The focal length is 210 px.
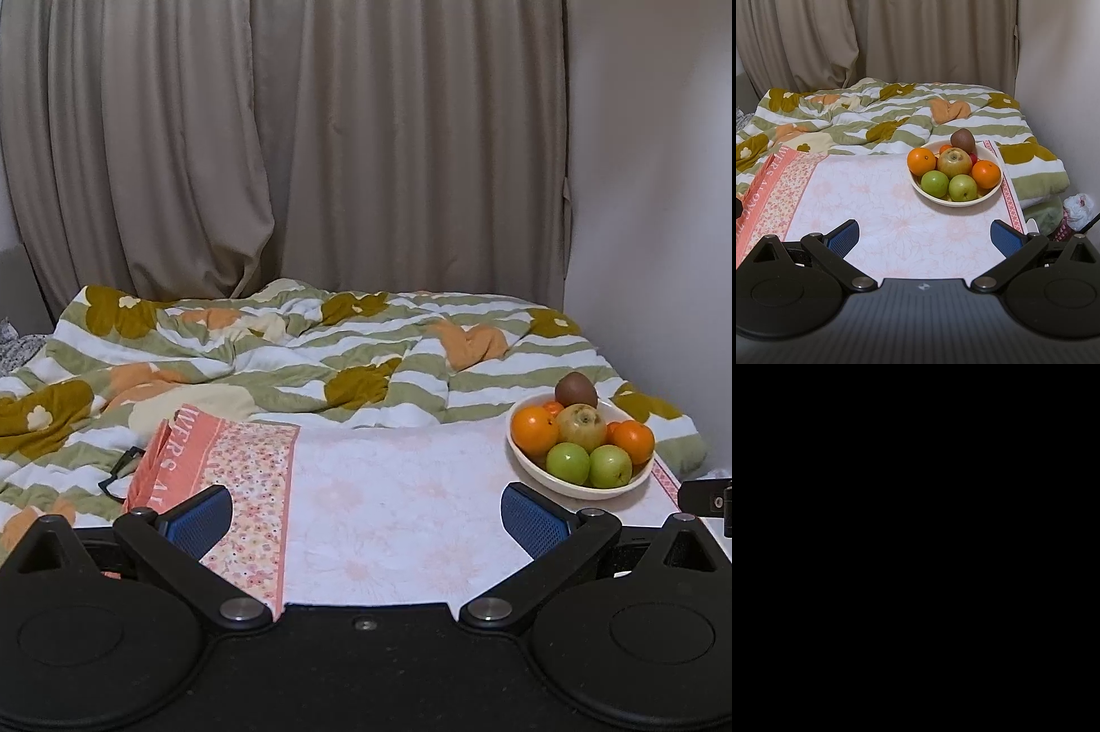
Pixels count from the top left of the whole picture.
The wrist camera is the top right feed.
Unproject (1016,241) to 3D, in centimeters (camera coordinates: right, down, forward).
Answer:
(5.2, 3.2, 10.0)

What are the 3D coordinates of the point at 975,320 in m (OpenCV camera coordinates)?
(0.014, 0.034, 0.042)

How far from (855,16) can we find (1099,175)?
162.0cm

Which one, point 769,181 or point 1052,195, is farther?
point 1052,195

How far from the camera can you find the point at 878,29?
3.641 feet

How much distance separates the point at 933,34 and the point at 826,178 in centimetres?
122.9

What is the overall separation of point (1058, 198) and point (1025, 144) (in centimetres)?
24.1

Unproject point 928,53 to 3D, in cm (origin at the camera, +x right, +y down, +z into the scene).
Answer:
(7.1, -89.5, 126.6)

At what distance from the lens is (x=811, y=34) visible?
102.6 centimetres

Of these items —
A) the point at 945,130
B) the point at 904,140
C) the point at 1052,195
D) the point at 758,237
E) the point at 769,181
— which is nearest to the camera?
the point at 758,237

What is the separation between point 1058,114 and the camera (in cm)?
81.5

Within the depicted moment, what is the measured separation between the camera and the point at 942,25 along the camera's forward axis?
3.606 feet

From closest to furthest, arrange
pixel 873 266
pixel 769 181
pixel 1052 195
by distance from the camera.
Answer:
pixel 873 266
pixel 769 181
pixel 1052 195

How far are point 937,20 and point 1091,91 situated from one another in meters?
1.038

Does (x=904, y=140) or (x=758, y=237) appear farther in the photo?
(x=904, y=140)

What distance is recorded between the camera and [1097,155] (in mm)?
573

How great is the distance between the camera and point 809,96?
1.141m

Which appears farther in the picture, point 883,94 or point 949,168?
point 883,94

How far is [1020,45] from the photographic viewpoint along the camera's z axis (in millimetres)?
1027

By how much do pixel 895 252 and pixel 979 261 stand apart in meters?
0.141

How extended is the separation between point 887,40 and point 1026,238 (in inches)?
59.75

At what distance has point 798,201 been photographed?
0.427m

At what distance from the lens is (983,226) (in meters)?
0.365
